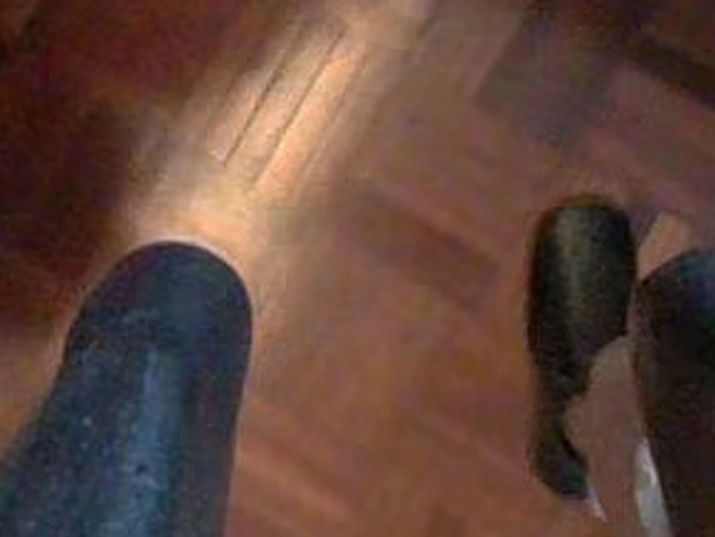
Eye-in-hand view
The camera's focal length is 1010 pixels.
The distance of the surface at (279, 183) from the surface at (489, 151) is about 143 millimeters.
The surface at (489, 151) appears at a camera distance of 668 millimeters.
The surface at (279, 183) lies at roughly 678 millimeters from the camera.
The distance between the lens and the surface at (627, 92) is 660 millimeters.
